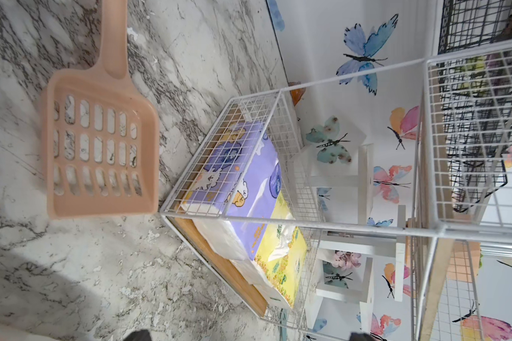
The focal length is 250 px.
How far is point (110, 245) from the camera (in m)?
0.221
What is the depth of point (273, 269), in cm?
36.8
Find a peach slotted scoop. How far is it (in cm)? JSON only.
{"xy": [99, 119], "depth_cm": 20.7}
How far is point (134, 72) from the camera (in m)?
0.233
